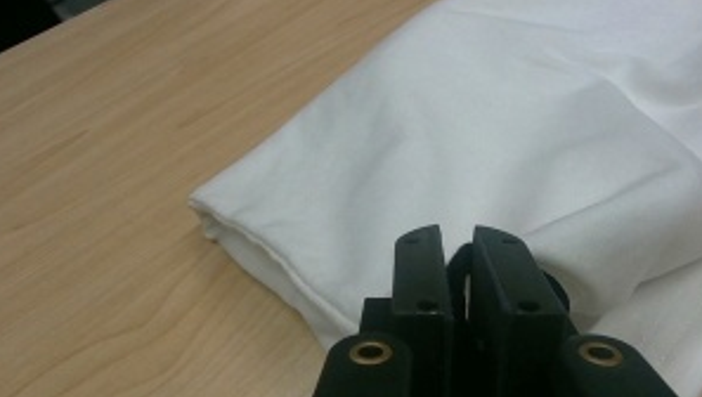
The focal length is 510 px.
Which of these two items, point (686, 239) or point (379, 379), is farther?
point (686, 239)

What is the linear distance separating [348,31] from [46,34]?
0.280 meters

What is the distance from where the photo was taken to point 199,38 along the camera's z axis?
14.41 inches

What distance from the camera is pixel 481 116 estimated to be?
201 millimetres

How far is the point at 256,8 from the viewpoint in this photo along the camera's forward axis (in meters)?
0.380

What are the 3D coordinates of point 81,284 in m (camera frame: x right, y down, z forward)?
(-0.109, 0.036, 0.218)

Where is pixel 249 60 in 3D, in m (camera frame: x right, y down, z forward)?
(-0.061, -0.084, 0.324)

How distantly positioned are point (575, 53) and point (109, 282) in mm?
215

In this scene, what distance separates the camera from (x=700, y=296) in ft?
0.455

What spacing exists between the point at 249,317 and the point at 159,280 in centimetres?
4.8

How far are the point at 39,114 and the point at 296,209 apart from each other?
0.232m

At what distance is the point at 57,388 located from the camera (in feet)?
0.600

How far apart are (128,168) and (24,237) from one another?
0.055m

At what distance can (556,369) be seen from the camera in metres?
0.066

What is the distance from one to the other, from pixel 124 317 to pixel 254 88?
0.149 m

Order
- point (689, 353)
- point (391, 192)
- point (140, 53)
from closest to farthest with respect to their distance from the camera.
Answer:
1. point (689, 353)
2. point (391, 192)
3. point (140, 53)

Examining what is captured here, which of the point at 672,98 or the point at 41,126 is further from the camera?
the point at 41,126

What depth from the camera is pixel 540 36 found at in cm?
22.3

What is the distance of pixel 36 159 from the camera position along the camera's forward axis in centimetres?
30.3

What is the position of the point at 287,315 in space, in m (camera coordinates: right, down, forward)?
(-0.022, 0.041, 0.178)

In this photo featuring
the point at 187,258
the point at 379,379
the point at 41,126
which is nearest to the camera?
the point at 379,379

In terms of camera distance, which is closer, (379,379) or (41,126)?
(379,379)

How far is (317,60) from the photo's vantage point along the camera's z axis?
303mm
